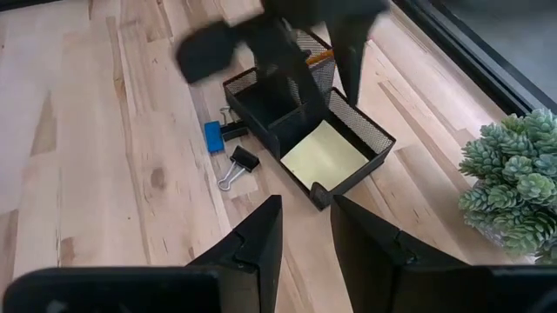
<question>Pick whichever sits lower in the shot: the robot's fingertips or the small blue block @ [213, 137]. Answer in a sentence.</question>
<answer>In the shot, the robot's fingertips appear lower than the small blue block @ [213, 137].</answer>
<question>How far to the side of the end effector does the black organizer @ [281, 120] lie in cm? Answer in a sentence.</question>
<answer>It's 1.3 cm to the left.</answer>
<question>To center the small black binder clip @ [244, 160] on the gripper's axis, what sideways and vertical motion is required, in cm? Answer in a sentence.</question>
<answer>The sideways and vertical offset from the gripper's axis to the small black binder clip @ [244, 160] is 5.7 cm to the left and 6.8 cm down.</answer>
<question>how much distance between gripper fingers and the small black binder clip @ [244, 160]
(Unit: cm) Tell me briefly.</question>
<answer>Approximately 24.0 cm.</answer>
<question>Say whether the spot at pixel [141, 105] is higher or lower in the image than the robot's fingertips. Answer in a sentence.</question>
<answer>The spot at pixel [141, 105] is higher in the image.</answer>
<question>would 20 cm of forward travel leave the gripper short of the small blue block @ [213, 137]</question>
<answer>yes</answer>
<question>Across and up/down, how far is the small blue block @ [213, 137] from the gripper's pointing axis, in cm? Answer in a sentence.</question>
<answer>The sideways and vertical offset from the gripper's axis to the small blue block @ [213, 137] is 10.0 cm to the left and 4.8 cm down.</answer>
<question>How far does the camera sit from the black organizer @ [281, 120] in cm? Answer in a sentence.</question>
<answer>Its depth is about 32.3 cm.</answer>
